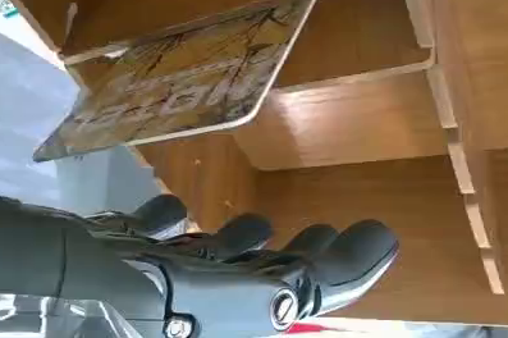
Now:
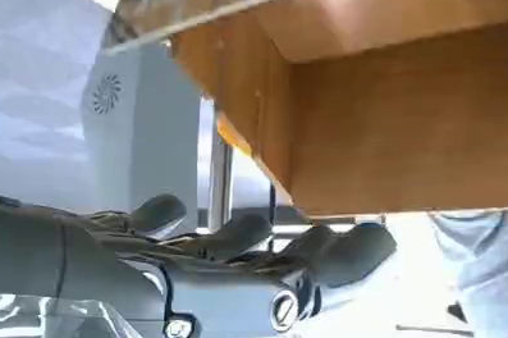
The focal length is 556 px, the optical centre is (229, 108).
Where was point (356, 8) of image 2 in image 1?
[317, 132]
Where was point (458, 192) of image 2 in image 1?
[398, 304]
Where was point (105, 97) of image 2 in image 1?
hidden
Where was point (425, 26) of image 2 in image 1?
[376, 151]
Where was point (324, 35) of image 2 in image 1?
[289, 151]
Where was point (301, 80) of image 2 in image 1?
[268, 186]
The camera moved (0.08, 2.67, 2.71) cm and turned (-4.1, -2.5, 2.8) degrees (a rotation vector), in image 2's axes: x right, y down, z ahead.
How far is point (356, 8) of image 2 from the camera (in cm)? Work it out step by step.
Same point in image 1: (317, 132)
Lens distortion: small
Corrected for the turn = (317, 132) rotated by (4.1, 2.5, -2.8) degrees = (342, 87)
Disparity in y = 87 - 8 = 79 px
Pixels from centre = 87 - 108 = -21 px
Depth = (focal length * move down - pixels from centre * move ahead) / disparity = (556 * 2.67 - (-21) * 2.71) / 79 = (1484.52 - (-56.91)) / 79 = 1541.43 / 79 = 19.5 cm
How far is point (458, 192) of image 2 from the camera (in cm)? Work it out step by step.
Same point in image 1: (398, 304)
Lens distortion: small
Corrected for the turn = (398, 304) rotated by (4.1, 2.5, -2.8) degrees = (429, 254)
Disparity in y = 254 - 192 = 62 px
Pixels from centre = 254 - 108 = 146 px
Depth = (focal length * move down - pixels from centre * move ahead) / disparity = (556 * 2.67 - 146 * 2.71) / 62 = (1484.52 - 395.66) / 62 = 1088.86 / 62 = 17.6 cm
